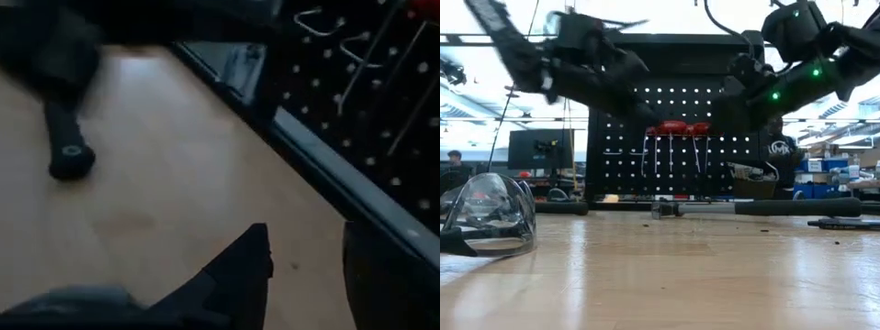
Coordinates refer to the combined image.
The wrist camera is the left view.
[request] How far must the jaws travel forward to reach the level of the black-handled hammer at pixel (64, 138)? A rough figure will do. Say it as you would aloud.
[reply] Two hundred two millimetres.
[request] How far must I translate sideways so my jaws align with the black-handled hammer at pixel (64, 138)? A rough figure will do. Say it as you would aloud.
[reply] One hundred eighty-four millimetres to the left.
